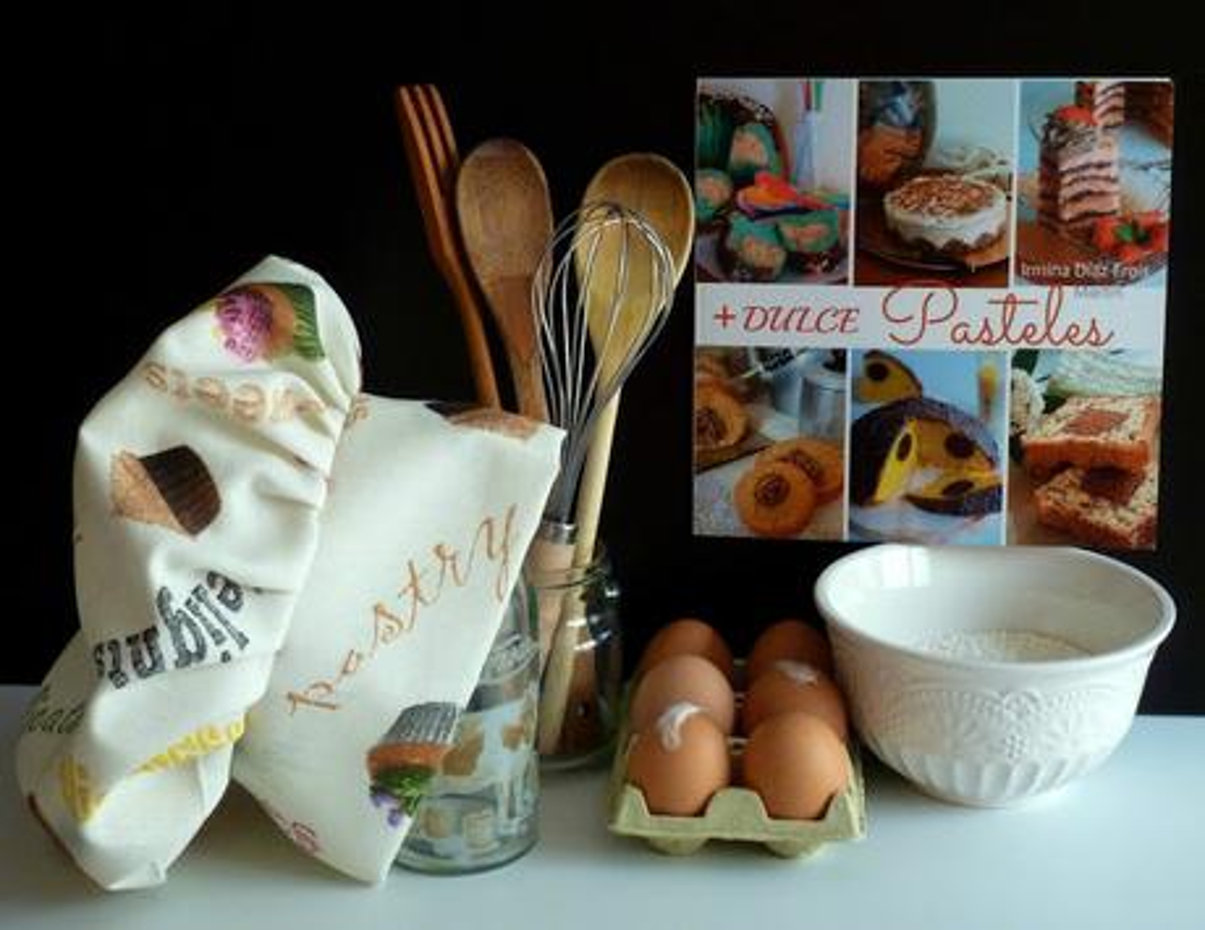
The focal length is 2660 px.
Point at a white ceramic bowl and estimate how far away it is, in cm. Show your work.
Pixel: (991, 661)
Edges: (834, 653), (1146, 669)
Size in the image = √((1146 − 834)² + (669 − 653)²) = 312 px
True size ≈ 14.1 cm
Distance = focal length × true size / size in the image = 2660 × 14.1 / 312 = 120.2 cm
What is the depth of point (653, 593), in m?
1.35
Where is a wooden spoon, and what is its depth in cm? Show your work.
Pixel: (635, 315)
Edges: (556, 750), (650, 158)
Size in the image = √((650 − 556)² + (750 − 158)²) = 599 px
True size ≈ 28.2 cm
Distance = focal length × true size / size in the image = 2660 × 28.2 / 599 = 125.2 cm
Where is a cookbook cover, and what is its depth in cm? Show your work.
Pixel: (931, 307)
Edges: (695, 370), (1167, 250)
Size in the image = √((1167 − 695)² + (370 − 250)²) = 487 px
True size ≈ 23.7 cm
Distance = focal length × true size / size in the image = 2660 × 23.7 / 487 = 129.4 cm
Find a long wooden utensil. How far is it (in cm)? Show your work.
Pixel: (441, 218)
Edges: (412, 87), (488, 404)
Size in the image = √((488 − 412)² + (404 − 87)²) = 326 px
True size ≈ 15.1 cm
Distance = focal length × true size / size in the image = 2660 × 15.1 / 326 = 123.2 cm
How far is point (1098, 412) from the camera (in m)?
1.29
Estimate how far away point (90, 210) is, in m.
1.32
